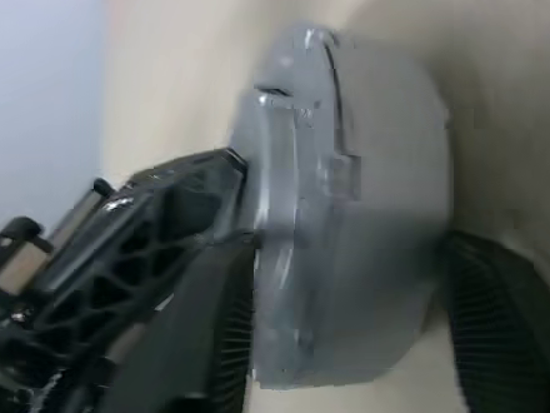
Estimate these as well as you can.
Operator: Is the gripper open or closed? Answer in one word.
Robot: Open
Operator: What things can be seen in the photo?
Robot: a grey plastic-looking object, black gripper fingers, a pale surface
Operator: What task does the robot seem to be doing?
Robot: It seems to be grasping a grey object on a pale surface.
Operator: Which one is farther, camera-wise: the point at (234, 158) or the point at (388, 203)?
Robot: The point at (234, 158)
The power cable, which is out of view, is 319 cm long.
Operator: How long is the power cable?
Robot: 319 cm
Operator: How far is the point at (490, 104) from where the picture was taken?
Robot: Approximately 9.8 centimeters
Operator: depth of the point at (348, 233)
Robot: Approximately 8.8 centimeters
